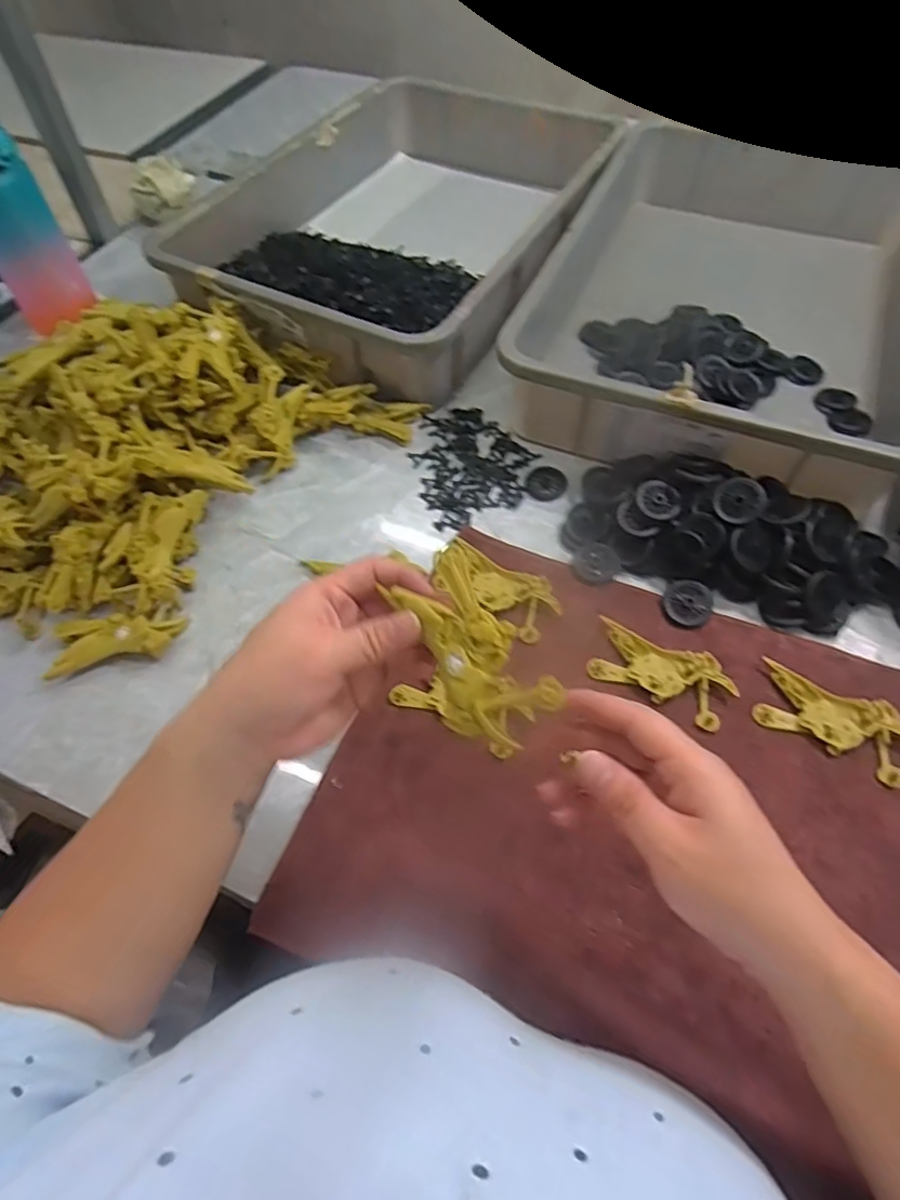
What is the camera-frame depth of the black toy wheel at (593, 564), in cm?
52.6
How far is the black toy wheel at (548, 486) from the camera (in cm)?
58.1
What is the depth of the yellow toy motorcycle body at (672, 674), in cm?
46.9
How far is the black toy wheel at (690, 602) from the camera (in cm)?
49.8
